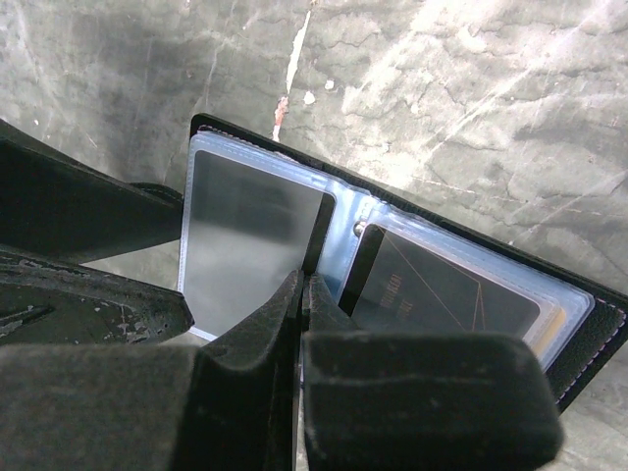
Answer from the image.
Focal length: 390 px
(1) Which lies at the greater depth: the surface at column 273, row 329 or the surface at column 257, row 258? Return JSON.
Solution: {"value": "surface at column 257, row 258"}
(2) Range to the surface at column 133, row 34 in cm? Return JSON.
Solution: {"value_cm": 15.5}
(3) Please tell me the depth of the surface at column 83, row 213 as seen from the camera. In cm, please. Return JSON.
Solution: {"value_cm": 14.8}
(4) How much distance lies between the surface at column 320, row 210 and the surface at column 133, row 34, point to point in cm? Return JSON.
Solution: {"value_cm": 10.7}
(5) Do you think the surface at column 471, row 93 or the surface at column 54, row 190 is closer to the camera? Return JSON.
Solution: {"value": "surface at column 471, row 93"}
